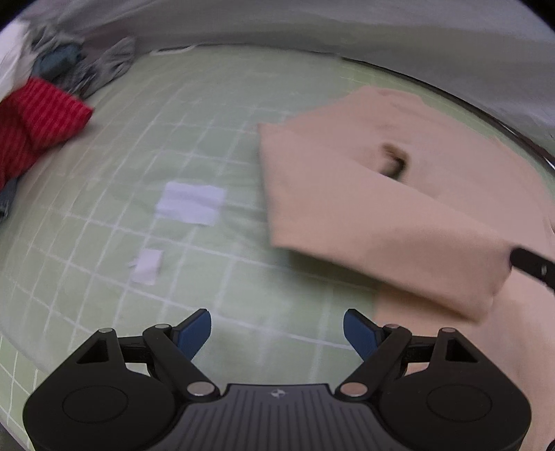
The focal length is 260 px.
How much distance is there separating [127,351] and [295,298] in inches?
5.03

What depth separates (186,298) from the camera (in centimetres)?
18.2

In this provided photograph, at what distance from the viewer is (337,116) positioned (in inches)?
11.07

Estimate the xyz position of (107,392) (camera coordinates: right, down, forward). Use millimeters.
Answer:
(-45, 37, 50)

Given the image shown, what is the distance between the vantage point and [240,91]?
0.964ft

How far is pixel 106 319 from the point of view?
169 millimetres

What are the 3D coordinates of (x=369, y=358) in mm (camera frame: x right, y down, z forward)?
(30, 35, 74)

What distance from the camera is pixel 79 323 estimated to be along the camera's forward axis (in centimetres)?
16.4

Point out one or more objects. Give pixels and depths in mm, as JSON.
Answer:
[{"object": "bare mat", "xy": [173, 121], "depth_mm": 264}]

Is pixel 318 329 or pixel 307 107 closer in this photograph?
pixel 318 329

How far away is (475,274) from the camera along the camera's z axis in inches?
6.41

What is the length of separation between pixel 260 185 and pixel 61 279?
21.0 cm

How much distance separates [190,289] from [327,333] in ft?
0.349

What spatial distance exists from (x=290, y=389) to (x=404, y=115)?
38.1 cm

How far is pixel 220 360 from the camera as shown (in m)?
0.166

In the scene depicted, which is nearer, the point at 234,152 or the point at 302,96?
the point at 234,152

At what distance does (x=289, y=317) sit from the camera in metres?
0.182

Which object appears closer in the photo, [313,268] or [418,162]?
[313,268]
